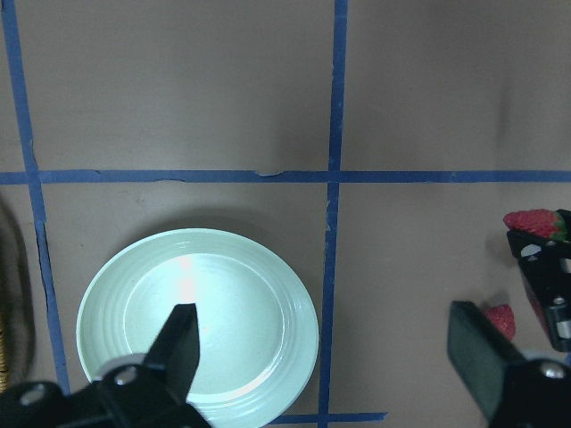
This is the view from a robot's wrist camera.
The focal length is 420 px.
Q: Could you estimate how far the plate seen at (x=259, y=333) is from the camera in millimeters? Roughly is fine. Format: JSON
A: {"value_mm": 366}
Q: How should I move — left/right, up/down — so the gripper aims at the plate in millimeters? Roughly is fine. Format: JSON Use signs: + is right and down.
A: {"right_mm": -45, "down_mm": 109}
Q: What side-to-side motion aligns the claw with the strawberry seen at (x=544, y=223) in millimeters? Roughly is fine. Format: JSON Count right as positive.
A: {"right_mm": 151}
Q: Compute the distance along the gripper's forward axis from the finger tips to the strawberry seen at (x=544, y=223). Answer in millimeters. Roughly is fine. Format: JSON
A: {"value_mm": 121}
